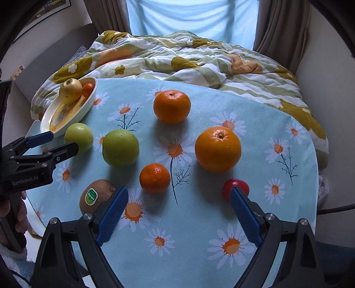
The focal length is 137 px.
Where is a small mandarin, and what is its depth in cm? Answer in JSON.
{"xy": [154, 178], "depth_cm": 14.7}
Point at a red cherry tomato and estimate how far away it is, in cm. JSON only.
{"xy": [234, 182], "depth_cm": 14.6}
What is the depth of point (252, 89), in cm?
52.2
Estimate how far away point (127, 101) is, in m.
0.26
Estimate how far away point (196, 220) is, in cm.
15.1
